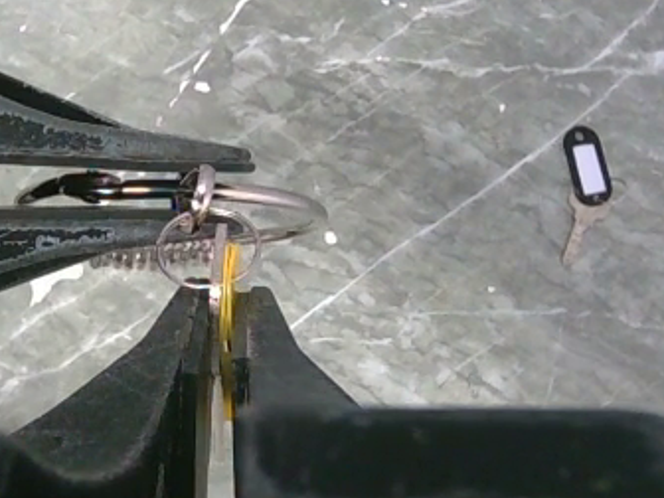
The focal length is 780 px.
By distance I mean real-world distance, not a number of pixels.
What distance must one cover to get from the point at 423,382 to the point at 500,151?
142 millimetres

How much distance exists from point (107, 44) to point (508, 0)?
24.1 cm

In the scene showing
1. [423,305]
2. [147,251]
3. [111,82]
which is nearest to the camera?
[147,251]

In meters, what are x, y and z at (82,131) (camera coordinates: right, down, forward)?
(-0.048, -0.023, 0.145)

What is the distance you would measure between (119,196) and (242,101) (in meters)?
0.294

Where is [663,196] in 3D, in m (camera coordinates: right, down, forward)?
(0.198, -0.032, 0.485)

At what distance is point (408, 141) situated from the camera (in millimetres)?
455

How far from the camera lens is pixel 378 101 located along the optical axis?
453 millimetres

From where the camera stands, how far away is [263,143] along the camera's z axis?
1.434 ft

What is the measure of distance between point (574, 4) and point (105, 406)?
0.464m

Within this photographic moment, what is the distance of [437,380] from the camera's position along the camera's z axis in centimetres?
44.8

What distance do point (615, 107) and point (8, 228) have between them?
0.423 meters

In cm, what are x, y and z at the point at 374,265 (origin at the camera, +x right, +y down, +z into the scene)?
(2.3, 0.9, 44.5)

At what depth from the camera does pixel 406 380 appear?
1.457 feet

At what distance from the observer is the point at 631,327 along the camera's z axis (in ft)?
1.556

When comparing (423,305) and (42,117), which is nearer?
(42,117)

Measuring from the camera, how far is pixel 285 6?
446 mm

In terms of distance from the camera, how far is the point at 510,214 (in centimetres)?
46.4

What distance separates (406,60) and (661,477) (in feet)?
1.448

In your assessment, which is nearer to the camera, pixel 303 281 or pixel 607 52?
pixel 303 281

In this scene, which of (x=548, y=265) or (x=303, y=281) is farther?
(x=548, y=265)

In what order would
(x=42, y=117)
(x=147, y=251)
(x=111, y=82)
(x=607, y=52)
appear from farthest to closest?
1. (x=607, y=52)
2. (x=111, y=82)
3. (x=147, y=251)
4. (x=42, y=117)

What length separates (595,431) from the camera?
3.6 cm
